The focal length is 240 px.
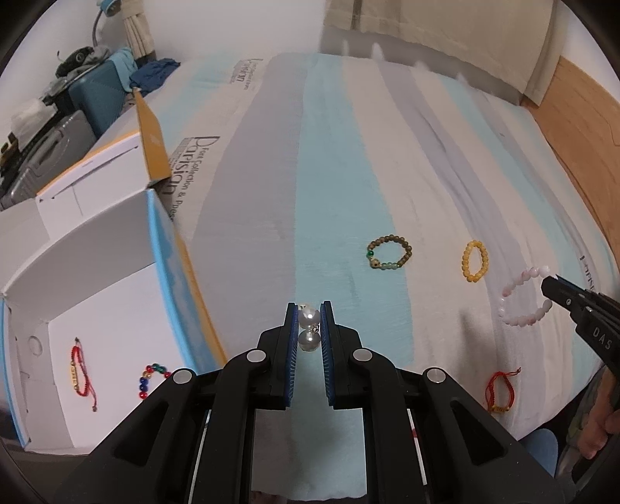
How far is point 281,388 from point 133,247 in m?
0.288

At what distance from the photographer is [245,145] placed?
43.9cm

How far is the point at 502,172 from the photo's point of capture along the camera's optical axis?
0.474 m

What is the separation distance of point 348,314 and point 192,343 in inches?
7.06

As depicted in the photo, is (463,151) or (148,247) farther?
(463,151)

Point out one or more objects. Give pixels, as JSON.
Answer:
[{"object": "multicolour bead bracelet", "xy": [151, 378]}, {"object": "open white box", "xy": [97, 271]}, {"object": "yellow bead bracelet", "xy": [474, 260]}, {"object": "brown-and-green bead bracelet", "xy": [390, 252]}, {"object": "red cord bracelet", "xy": [500, 390]}]

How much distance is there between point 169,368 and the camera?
22.0 centimetres

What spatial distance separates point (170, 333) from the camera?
9.57 inches

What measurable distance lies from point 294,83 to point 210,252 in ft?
2.138

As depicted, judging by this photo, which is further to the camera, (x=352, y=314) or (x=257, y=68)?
(x=257, y=68)

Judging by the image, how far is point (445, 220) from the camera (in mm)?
355

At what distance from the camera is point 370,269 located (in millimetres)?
300

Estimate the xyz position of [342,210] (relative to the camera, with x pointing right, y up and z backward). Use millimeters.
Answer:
(52, 66, -351)

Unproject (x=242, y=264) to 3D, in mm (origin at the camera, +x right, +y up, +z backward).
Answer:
(-84, -12, -297)

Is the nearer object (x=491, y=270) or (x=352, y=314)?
(x=352, y=314)

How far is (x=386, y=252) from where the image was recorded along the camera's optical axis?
0.311 m

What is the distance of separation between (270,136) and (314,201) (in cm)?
21.6

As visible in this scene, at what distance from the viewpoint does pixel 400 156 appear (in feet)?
1.465
